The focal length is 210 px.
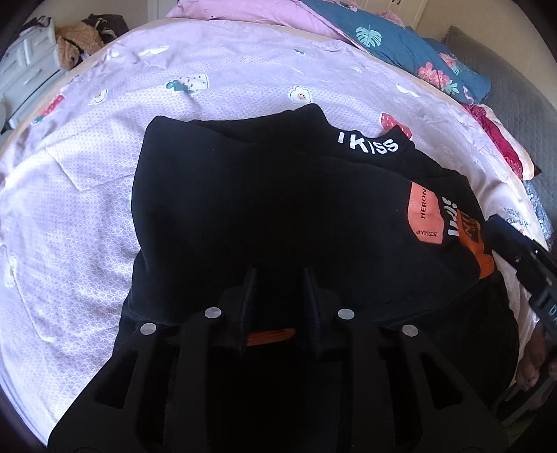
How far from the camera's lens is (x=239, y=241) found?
0.411 ft

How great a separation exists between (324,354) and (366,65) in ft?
1.964

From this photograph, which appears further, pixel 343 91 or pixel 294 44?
pixel 294 44

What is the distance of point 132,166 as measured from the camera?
150mm

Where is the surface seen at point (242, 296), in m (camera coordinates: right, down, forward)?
(-0.016, 0.032, 0.089)

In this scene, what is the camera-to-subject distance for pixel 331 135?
0.199 meters

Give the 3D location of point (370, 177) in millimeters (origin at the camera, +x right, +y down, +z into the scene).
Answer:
(79, -38, 170)

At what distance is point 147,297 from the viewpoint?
9.0 cm

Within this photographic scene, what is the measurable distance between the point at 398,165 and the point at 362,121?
0.089m

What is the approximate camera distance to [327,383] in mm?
95

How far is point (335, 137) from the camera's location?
0.199 meters

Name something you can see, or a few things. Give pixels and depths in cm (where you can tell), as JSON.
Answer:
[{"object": "white-lettered collar", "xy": [369, 144], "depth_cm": 20.8}, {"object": "black shirt", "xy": [272, 209], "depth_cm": 13.9}, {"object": "lilac bedspread", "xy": [70, 216]}]

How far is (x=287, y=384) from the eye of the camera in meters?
0.093

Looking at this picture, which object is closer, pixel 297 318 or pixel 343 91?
pixel 297 318

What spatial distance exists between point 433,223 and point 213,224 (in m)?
0.190

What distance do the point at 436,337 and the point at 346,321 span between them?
12.7cm

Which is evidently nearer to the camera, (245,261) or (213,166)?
(245,261)

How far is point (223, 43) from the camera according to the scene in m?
0.309
